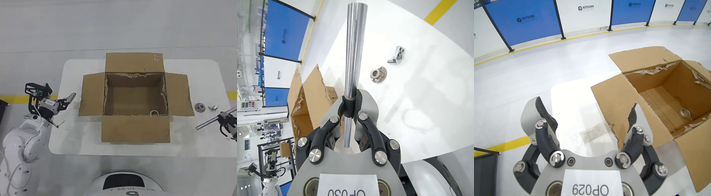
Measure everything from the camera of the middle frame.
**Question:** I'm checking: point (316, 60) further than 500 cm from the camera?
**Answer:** Nope

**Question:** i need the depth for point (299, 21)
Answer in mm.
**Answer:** About 2146 mm from the camera.

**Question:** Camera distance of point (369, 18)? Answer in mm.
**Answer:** The camera is 315 mm from point (369, 18).

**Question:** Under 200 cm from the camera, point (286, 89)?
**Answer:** Nope

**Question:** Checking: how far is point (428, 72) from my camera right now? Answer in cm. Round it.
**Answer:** Its depth is about 19 cm.

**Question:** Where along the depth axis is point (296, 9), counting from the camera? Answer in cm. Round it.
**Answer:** 192 cm from the camera.

